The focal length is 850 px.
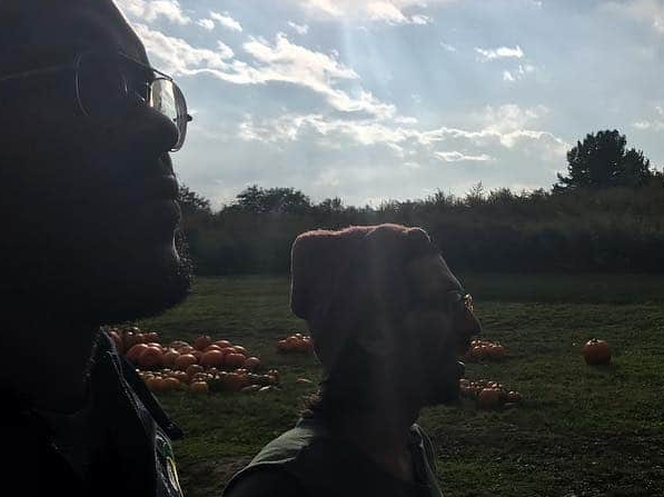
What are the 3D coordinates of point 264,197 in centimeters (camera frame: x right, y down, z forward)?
(-433, -329, 5545)

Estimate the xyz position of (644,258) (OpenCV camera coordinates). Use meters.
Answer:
(8.43, 0.27, 22.24)

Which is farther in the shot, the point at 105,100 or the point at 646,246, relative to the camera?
the point at 646,246

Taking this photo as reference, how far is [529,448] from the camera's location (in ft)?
29.1

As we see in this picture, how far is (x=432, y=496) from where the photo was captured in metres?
2.59

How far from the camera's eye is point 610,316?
51.8 ft

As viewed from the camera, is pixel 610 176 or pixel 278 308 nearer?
pixel 278 308

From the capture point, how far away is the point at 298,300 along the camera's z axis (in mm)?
2907

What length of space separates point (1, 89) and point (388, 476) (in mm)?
1537

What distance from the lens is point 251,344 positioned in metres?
14.4

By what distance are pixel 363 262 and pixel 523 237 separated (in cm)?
2174

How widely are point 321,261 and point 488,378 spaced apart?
9319 millimetres

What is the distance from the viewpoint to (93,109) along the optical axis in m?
1.63

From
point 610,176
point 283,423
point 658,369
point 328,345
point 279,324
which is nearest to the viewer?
point 328,345

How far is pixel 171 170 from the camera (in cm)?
176

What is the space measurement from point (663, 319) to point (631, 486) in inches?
325

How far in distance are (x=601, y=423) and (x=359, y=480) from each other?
783 centimetres

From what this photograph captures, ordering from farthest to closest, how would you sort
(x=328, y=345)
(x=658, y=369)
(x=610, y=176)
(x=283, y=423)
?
(x=610, y=176) > (x=658, y=369) > (x=283, y=423) > (x=328, y=345)

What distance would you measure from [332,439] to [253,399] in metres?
8.47

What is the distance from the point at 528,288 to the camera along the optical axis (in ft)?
65.0

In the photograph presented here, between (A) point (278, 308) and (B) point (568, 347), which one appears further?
(A) point (278, 308)

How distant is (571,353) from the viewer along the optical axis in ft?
43.4

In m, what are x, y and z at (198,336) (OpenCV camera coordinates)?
(-2.25, 1.50, 14.62)
